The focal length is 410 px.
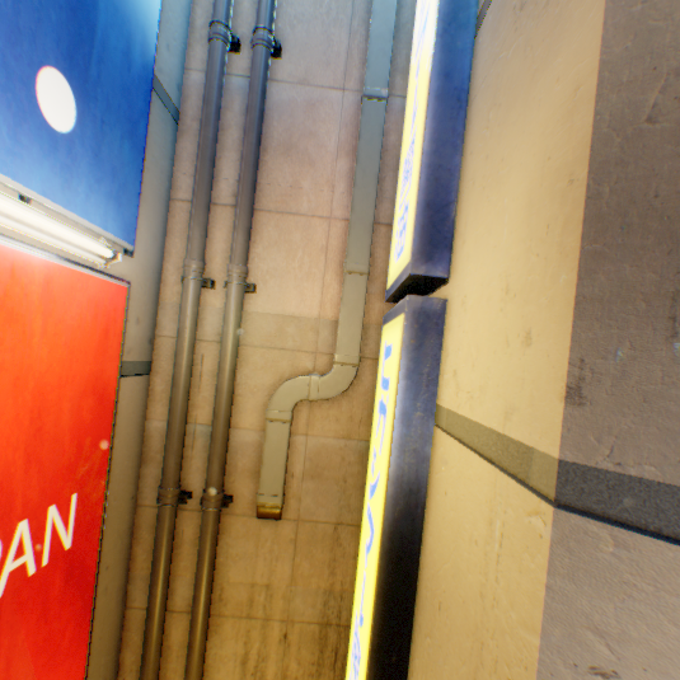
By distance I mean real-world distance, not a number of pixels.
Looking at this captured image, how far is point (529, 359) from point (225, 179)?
4.47 m

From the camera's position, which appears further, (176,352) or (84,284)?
(176,352)

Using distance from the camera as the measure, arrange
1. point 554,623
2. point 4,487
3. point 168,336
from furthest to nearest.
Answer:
point 168,336, point 4,487, point 554,623

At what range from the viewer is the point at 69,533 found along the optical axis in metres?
3.47

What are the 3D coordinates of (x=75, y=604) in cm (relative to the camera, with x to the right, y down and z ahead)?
(-239, 240, 365)

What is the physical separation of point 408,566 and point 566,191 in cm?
277

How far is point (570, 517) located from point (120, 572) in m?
5.03

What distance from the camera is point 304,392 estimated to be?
15.8 feet

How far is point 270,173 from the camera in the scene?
5.05 meters

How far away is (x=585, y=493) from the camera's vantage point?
51.9 inches

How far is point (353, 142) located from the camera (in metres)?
5.07

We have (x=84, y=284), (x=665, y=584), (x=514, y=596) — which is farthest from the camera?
(x=84, y=284)

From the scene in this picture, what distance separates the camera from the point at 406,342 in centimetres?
312

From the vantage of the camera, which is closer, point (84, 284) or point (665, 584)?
point (665, 584)

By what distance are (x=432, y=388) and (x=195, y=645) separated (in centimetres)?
403

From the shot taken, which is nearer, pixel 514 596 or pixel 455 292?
pixel 514 596

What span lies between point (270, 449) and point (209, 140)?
141 inches

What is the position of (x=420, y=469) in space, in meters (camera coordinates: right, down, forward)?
(0.62, 1.00, 3.08)

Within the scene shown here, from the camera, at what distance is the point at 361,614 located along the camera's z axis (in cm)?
373

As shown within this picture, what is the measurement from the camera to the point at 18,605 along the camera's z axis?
2941mm

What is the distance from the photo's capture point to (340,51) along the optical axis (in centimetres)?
512

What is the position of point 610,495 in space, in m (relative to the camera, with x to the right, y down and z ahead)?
(0.87, 0.50, 1.27)

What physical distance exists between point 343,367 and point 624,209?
145 inches
